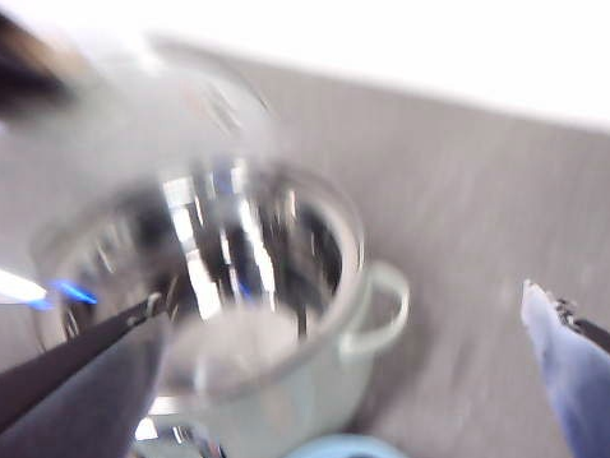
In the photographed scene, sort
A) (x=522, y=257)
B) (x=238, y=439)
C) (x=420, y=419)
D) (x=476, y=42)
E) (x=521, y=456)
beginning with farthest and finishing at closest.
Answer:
(x=476, y=42) > (x=522, y=257) > (x=420, y=419) > (x=521, y=456) > (x=238, y=439)

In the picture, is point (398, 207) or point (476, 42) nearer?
point (398, 207)

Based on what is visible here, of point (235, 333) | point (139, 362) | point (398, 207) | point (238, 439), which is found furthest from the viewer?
point (398, 207)

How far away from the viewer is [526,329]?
0.362ft

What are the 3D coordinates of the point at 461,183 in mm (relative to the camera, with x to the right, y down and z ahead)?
(186, -55, 670)

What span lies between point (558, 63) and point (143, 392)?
741 millimetres

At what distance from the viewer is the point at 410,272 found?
578 millimetres

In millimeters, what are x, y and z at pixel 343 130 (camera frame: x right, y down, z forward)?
(53, -134, 773)

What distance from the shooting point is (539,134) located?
721mm

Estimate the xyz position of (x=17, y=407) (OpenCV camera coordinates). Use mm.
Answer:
(-33, 21, 71)

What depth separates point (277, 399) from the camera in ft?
1.199

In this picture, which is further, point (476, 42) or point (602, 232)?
point (476, 42)

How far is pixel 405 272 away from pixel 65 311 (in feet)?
1.016

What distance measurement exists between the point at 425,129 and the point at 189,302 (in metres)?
0.404

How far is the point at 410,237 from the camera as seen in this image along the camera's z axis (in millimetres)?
614

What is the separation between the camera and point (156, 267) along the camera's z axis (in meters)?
0.512

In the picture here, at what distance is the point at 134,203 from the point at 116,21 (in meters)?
0.732

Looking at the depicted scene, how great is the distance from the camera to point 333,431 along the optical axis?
1.391 feet

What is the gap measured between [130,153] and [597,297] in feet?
1.941

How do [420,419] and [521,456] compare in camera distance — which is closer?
[521,456]

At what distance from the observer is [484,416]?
1.500 ft

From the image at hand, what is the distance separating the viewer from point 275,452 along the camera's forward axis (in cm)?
39.2

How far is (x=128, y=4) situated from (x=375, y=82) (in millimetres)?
497
